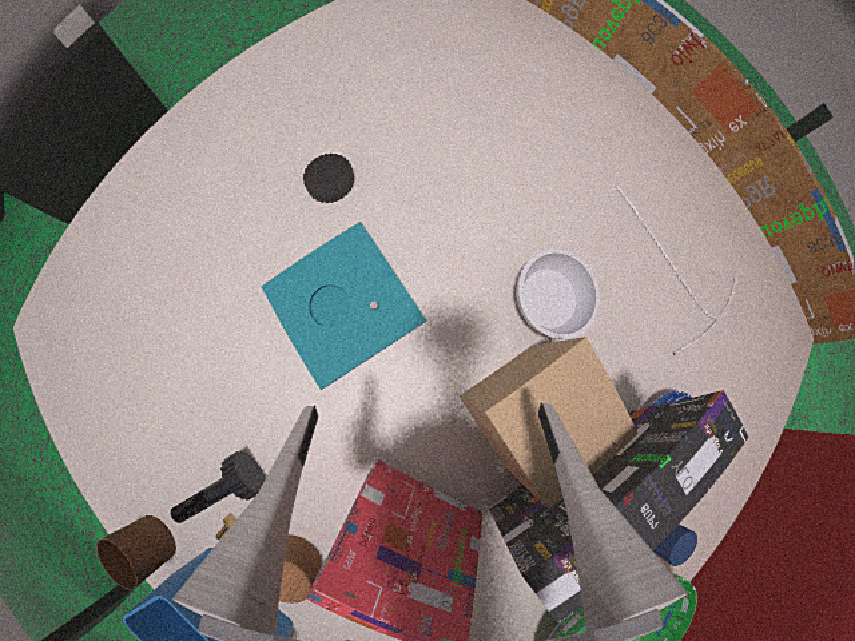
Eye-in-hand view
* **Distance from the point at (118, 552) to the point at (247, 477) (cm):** 19
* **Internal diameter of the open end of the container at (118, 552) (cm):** 5
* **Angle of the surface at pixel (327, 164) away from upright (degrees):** 90
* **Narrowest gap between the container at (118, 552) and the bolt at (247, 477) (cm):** 4
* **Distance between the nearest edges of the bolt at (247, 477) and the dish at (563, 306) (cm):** 24
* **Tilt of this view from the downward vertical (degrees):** 8
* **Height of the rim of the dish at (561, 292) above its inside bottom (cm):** 2
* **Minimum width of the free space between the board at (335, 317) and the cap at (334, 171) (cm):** 3
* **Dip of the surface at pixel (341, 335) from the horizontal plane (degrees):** 0
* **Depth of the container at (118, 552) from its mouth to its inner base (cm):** 7
